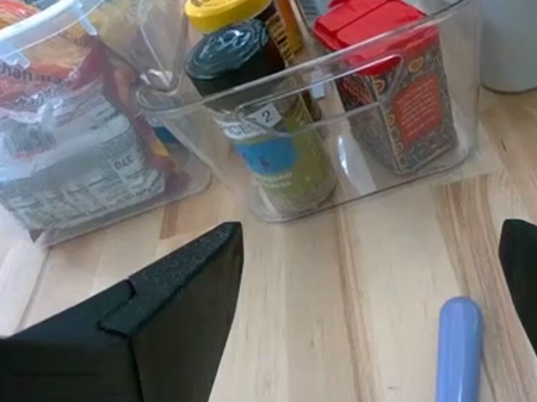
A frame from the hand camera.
Operator: How far off are the gripper fingertips from the lavender utensil handle at 460,338?
Robot: 10.6 cm
